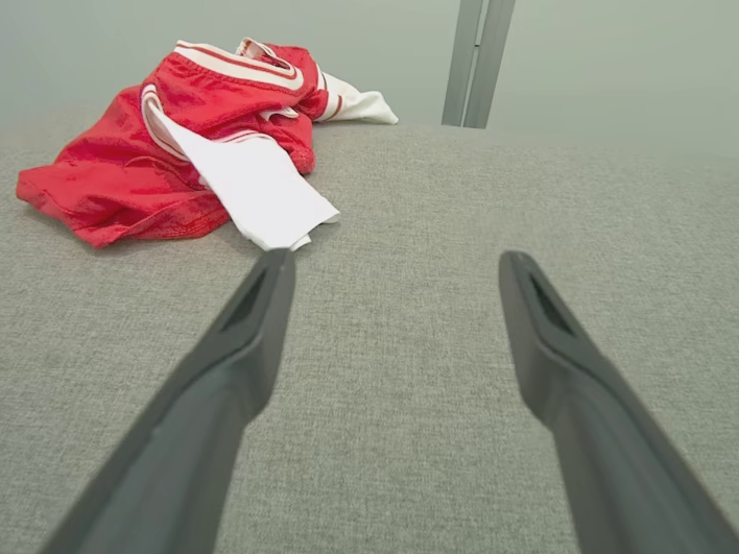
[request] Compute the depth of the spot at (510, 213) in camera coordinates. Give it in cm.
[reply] 33.8
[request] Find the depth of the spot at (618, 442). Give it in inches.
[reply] 2.7
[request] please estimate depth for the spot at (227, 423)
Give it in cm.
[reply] 7.6
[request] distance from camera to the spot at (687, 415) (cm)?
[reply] 22.6
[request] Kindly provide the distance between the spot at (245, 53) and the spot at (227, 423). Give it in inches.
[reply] 18.5
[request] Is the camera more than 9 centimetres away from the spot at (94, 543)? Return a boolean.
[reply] False
